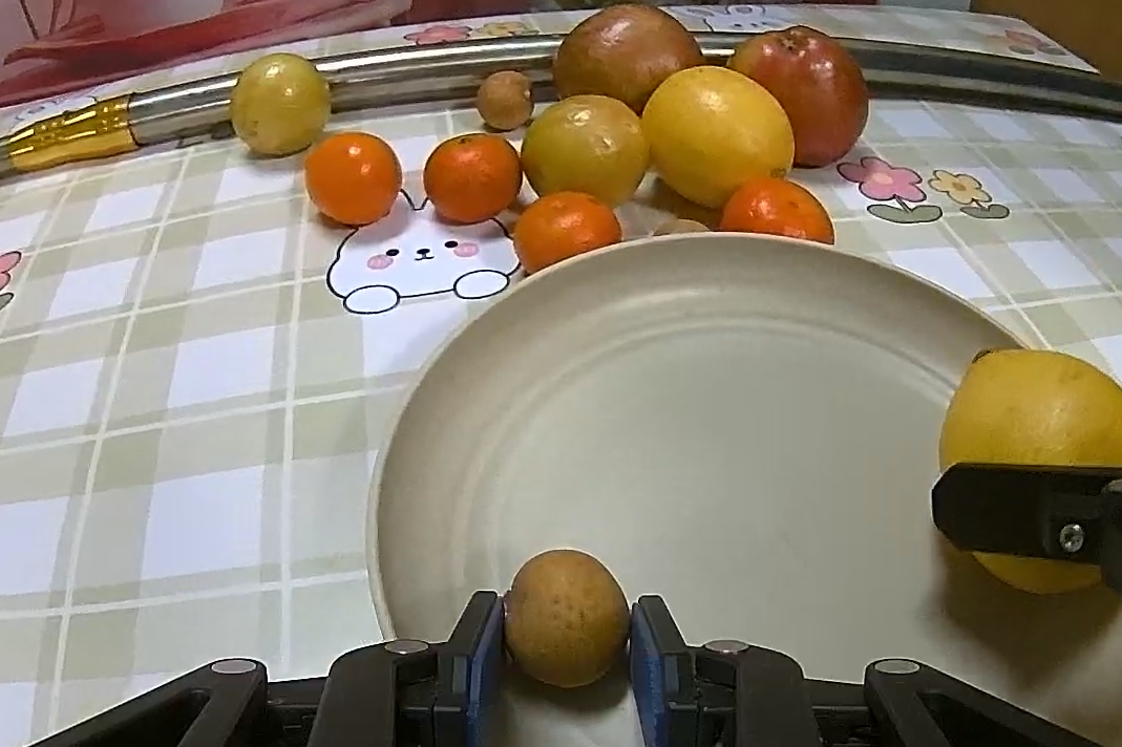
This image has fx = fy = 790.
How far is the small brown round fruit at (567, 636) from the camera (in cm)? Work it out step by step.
Actual size ≈ 2.6 cm
Opposite edges: (567, 549), (567, 689)
Size in the image = 689 - 549 = 140 px
Depth = focal length · actual size / size in the image = 790 · 2.6 / 140 = 14.7 cm
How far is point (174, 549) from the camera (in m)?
0.183
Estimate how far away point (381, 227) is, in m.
0.277
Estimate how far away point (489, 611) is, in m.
0.131
